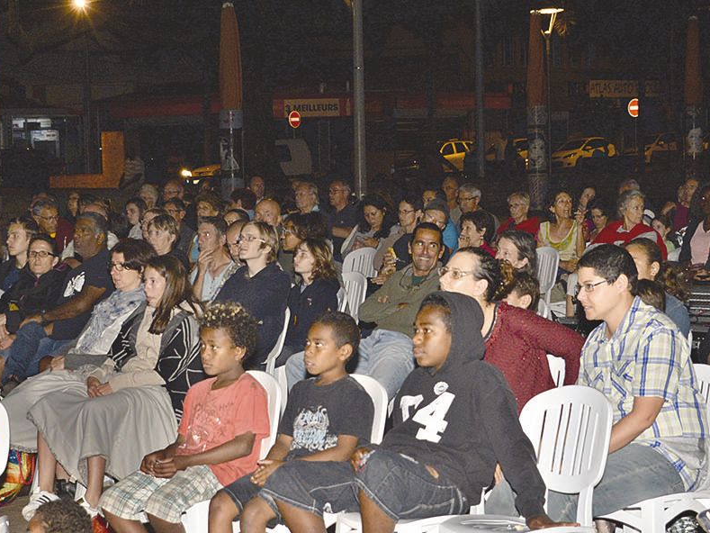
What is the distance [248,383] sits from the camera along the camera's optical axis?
7352 millimetres

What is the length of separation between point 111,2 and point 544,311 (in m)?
20.9

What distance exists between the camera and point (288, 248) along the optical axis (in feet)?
46.2

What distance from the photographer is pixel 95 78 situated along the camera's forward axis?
48608 mm

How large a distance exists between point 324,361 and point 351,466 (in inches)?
17.7

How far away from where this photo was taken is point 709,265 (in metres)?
13.9

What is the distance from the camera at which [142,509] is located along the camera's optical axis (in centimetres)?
716

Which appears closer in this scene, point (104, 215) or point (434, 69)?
point (104, 215)

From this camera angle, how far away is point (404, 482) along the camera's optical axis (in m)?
6.43

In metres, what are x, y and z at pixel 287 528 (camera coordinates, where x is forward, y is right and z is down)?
(6.89, -0.27, 1.05)

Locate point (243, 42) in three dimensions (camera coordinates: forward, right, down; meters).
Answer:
(33.73, -2.16, -4.32)

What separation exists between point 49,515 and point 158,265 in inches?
114

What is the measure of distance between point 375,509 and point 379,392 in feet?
3.12

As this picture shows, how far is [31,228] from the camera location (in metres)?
12.3

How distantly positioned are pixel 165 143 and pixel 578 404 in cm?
5451

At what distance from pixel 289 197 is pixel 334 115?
8.36 metres

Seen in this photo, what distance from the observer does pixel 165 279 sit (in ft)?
29.0

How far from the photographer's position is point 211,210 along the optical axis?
1403 cm

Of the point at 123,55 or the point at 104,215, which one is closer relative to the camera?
the point at 104,215

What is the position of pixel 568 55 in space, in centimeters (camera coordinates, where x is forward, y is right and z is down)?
(6666, 815, -805)

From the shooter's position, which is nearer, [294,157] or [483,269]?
[483,269]

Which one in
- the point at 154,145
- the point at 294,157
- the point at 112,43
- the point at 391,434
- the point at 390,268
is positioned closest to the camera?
the point at 391,434

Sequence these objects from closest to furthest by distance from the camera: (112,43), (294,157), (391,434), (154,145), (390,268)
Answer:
(391,434) → (390,268) → (112,43) → (294,157) → (154,145)
